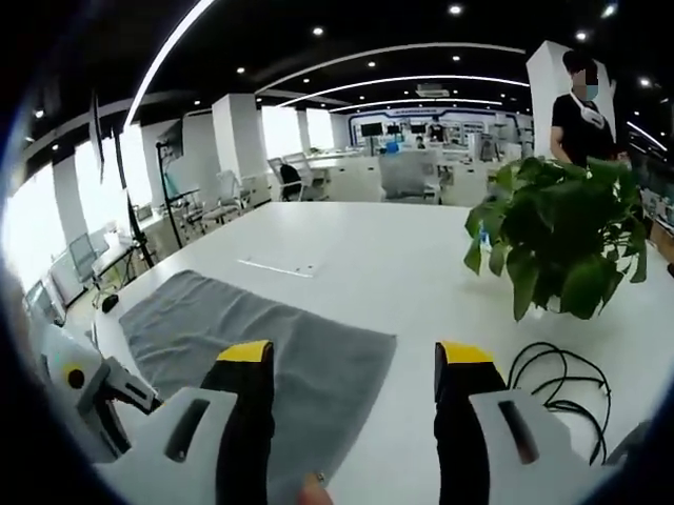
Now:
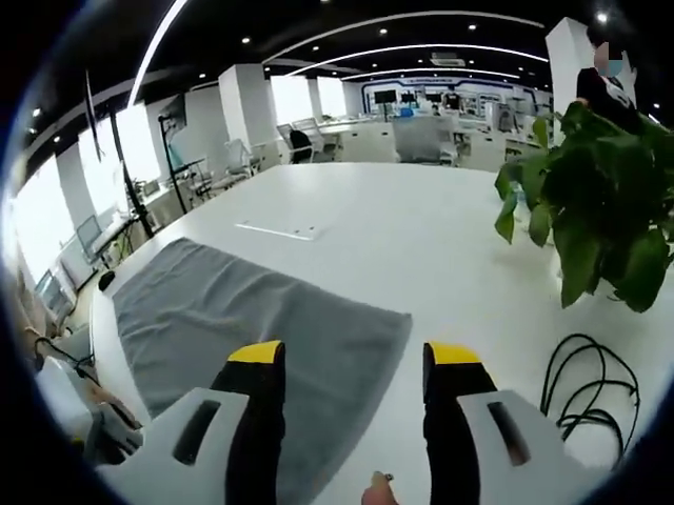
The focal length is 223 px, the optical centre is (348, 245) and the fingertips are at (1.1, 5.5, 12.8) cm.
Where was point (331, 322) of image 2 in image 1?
[333, 343]
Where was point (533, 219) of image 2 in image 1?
[493, 254]
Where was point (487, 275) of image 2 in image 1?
[457, 302]
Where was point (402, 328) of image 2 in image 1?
[389, 346]
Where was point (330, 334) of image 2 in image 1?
[332, 352]
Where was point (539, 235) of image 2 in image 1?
[496, 267]
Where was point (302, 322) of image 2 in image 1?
[310, 344]
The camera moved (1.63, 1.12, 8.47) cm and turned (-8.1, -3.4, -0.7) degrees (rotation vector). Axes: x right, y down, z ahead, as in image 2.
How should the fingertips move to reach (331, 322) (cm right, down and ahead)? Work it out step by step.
In image 1: (333, 343)
Lens distortion: too large to triangulate
Depth by eye ~ 27.7 cm
Right of the camera ~ -2.2 cm
Down from the camera ~ 10.0 cm
From the fingertips = (right, down, depth) - fingertips = (-2.2, 10.0, 27.7) - (1.1, 5.5, 12.8) = (-3.3, 4.5, 14.9) cm
Between the fingers? no
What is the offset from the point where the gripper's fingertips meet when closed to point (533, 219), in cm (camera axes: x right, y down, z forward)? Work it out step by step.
In image 1: (493, 254)
Lens distortion: too large to triangulate
Depth by eye ~ 21.2 cm
Right of the camera ~ 23.8 cm
Down from the camera ~ -3.4 cm
From the fingertips = (right, down, depth) - fingertips = (23.8, -3.4, 21.2) - (1.1, 5.5, 12.8) = (22.7, -8.9, 8.4) cm
Between the fingers? no
